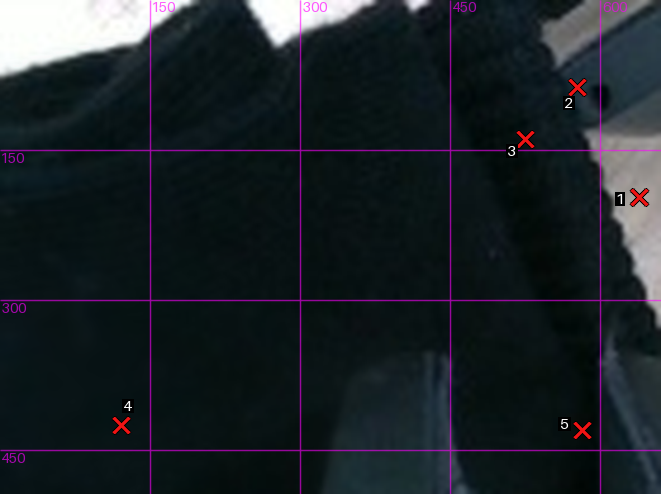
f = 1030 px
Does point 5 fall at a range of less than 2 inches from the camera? No
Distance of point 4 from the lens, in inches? ~2.9 inches
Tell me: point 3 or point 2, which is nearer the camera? Point 3
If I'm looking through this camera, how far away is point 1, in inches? ~5.5 inches
